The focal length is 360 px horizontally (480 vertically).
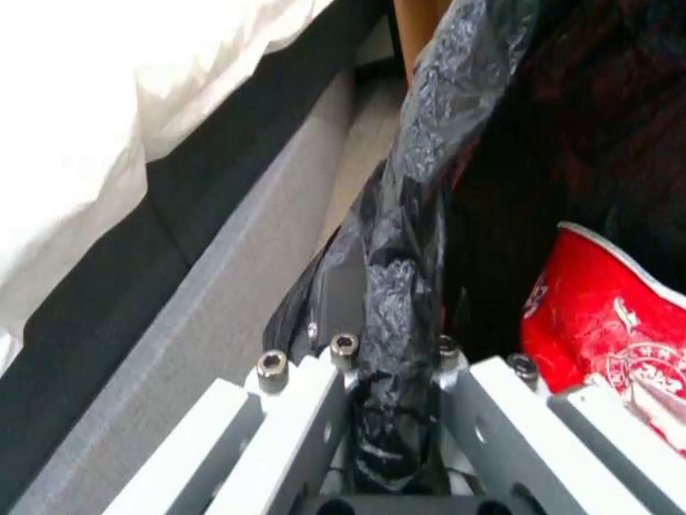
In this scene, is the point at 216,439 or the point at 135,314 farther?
the point at 135,314

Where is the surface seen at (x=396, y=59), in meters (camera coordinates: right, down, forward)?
(0.153, -0.420, 1.011)

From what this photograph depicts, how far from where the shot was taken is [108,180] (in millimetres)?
337

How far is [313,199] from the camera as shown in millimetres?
696

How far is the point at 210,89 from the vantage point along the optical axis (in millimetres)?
448

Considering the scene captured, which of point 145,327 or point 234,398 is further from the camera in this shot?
point 145,327

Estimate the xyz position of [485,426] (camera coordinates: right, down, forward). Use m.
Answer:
(0.032, 0.029, 0.080)

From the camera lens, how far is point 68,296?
14.08 inches

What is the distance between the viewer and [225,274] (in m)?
0.49

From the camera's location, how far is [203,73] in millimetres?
432

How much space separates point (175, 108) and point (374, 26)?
0.65m

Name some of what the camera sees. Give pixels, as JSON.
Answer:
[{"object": "bin", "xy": [522, 183]}]

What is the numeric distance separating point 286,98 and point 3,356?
18.47 inches

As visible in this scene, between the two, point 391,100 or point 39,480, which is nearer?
point 39,480

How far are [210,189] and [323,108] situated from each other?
1.038ft

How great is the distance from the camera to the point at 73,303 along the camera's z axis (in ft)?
1.19

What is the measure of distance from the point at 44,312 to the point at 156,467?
1.212 ft

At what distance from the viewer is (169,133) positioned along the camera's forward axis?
16.13 inches
